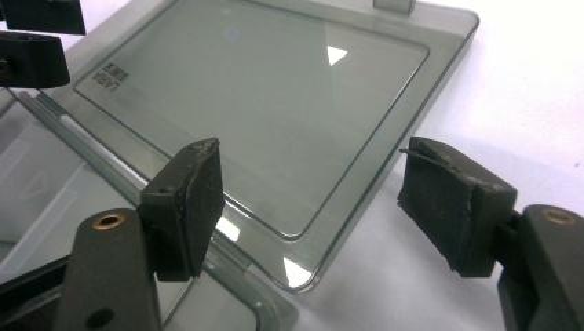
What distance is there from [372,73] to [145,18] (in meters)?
0.18

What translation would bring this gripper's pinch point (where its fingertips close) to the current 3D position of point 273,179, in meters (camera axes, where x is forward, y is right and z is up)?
(0.028, -0.017, 0.000)

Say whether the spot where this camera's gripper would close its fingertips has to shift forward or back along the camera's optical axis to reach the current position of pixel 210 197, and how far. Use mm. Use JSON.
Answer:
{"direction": "back", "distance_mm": 25}

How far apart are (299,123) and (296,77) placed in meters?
0.03

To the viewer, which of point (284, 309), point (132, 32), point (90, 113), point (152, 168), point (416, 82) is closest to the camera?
point (284, 309)

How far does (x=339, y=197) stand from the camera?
0.419ft

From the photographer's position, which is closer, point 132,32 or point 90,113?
point 90,113

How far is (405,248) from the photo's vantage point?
0.370 ft

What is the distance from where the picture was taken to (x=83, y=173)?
12.0 centimetres

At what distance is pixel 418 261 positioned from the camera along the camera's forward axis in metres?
0.11

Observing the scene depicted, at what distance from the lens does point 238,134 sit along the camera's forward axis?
157 millimetres

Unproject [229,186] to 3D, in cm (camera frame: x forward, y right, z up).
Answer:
(14.6, -3.0, -1.0)

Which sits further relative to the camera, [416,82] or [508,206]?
[416,82]

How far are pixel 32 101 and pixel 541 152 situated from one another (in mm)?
235

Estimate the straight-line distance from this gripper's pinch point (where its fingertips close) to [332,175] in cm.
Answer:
2.2

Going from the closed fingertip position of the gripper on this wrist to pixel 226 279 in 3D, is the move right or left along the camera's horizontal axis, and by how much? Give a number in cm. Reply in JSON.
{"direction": "left", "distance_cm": 2.7}

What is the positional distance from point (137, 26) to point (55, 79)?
104 millimetres

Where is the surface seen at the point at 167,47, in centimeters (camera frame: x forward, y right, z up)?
(20.5, -8.5, 8.1)

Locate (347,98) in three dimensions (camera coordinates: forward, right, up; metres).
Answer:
(0.145, 0.027, 0.032)

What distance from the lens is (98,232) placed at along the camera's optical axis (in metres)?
0.06

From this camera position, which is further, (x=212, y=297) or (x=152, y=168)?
(x=152, y=168)

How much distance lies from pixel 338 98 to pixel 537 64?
8.4 cm

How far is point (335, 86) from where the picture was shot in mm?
150

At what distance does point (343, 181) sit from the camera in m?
0.13

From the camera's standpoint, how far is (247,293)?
8.3cm

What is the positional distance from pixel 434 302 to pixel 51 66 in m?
0.19

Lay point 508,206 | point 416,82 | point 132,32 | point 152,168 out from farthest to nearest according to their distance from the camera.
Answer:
point 132,32 > point 152,168 > point 416,82 > point 508,206
